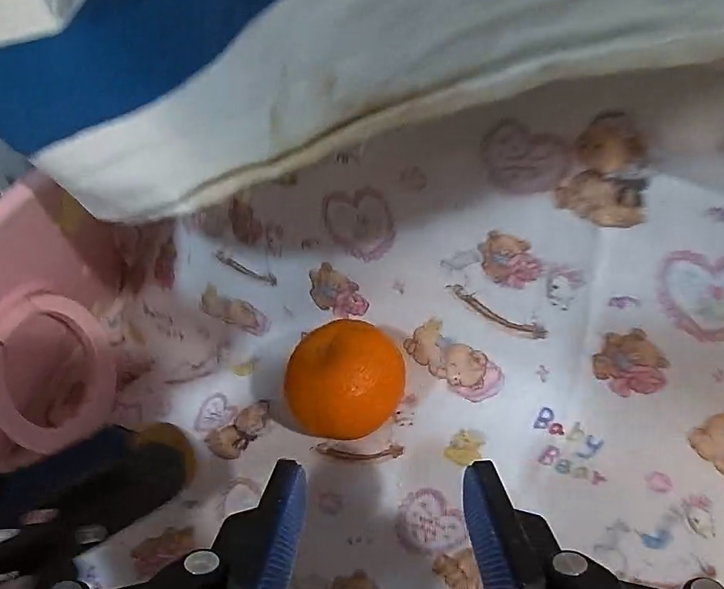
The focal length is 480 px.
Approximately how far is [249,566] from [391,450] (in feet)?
0.38

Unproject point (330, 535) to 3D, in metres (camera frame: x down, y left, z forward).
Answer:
(0.089, 0.012, 0.159)

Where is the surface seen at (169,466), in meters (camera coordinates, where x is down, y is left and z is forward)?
(0.047, 0.055, 0.118)

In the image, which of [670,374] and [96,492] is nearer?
[96,492]

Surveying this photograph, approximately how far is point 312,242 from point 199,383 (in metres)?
0.11

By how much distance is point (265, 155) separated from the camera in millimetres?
125

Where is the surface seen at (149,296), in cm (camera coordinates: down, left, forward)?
(-0.2, 14.4, 30.0)

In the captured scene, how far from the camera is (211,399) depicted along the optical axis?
0.24 metres

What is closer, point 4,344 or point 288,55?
point 288,55

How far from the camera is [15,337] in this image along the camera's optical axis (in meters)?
0.21

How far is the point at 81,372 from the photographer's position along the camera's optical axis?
0.30m

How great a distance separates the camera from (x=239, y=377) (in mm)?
248

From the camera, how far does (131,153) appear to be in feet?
0.47

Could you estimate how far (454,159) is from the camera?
0.15 metres

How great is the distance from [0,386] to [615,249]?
0.29 m

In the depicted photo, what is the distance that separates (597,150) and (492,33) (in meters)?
0.06

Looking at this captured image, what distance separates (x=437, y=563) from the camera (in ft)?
0.46

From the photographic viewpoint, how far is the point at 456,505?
0.16 m

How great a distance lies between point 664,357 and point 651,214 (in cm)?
5.3

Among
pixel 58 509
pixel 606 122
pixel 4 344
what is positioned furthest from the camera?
pixel 4 344

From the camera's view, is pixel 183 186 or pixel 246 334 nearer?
pixel 183 186

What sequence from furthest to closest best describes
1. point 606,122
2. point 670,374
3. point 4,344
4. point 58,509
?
point 4,344 → point 670,374 → point 606,122 → point 58,509

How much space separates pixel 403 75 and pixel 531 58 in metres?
0.03
